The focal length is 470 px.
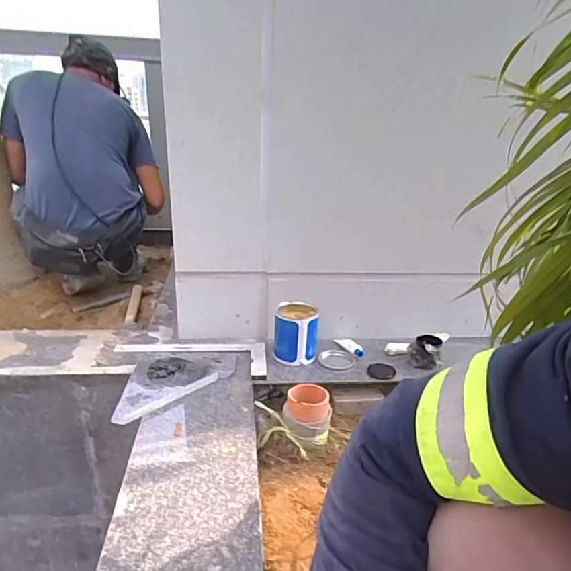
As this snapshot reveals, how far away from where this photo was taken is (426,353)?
3.586 feet

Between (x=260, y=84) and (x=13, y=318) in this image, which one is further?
(x=13, y=318)

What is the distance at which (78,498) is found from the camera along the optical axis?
115.2 cm

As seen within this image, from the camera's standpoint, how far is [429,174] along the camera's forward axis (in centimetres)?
111.6

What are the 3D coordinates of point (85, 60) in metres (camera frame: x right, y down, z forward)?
(-0.720, -0.806, 1.827)

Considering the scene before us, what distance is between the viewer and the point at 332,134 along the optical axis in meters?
1.09

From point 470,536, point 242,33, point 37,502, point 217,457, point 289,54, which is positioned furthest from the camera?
point 37,502

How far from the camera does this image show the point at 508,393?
0.827 feet

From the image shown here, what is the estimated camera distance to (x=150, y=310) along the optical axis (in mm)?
1645

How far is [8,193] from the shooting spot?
1.78m

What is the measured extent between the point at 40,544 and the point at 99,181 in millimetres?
1063

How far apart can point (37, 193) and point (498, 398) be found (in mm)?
1503

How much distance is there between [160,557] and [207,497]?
0.12 meters

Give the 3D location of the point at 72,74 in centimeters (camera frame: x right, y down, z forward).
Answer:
(-74.0, -72.9, 176.0)

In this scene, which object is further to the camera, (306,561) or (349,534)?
(306,561)

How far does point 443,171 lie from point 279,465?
74.2 cm

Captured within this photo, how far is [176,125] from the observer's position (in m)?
1.04

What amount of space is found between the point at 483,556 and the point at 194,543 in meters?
0.48

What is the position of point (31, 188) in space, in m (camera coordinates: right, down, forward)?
(-0.758, -0.285, 1.476)

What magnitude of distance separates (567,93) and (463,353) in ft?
2.72

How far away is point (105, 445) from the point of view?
111.5 centimetres

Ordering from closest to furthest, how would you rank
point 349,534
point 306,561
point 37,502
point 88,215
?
point 349,534 → point 306,561 → point 37,502 → point 88,215
